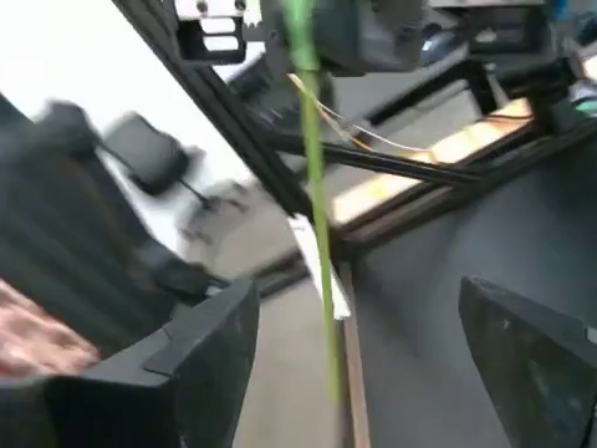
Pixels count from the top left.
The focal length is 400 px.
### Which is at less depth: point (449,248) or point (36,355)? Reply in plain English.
That's point (449,248).

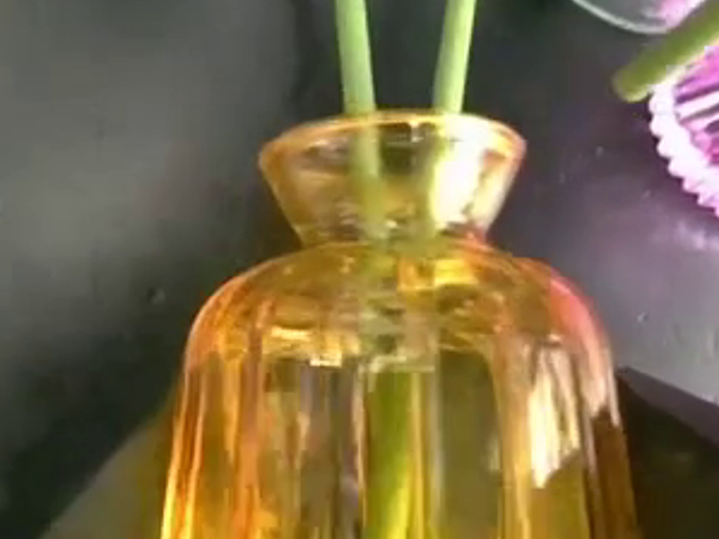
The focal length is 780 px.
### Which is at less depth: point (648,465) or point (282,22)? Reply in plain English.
That's point (648,465).

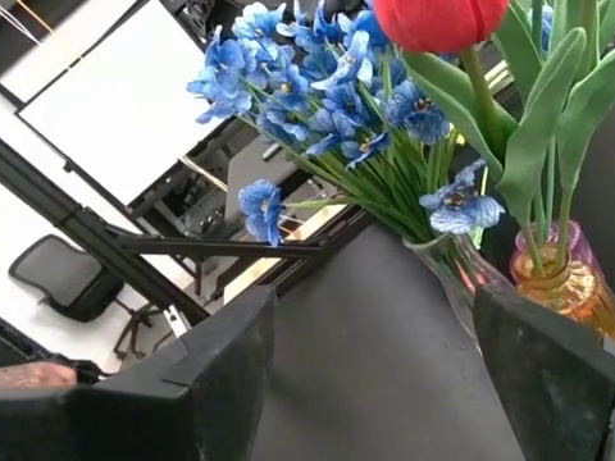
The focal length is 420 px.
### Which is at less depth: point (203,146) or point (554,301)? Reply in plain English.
That's point (554,301).

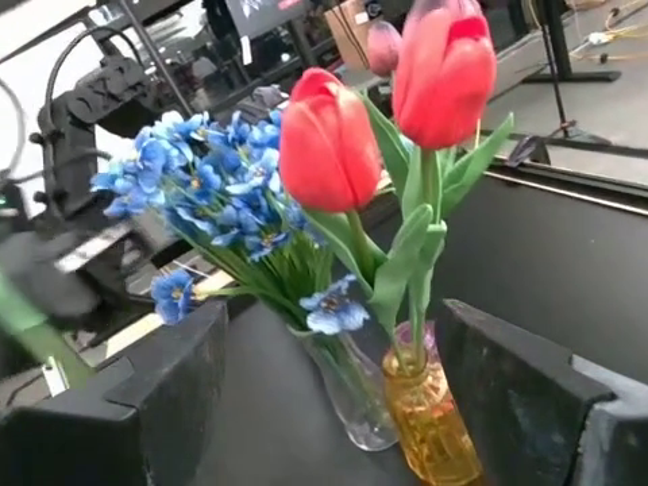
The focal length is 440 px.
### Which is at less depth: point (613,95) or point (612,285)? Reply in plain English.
That's point (612,285).

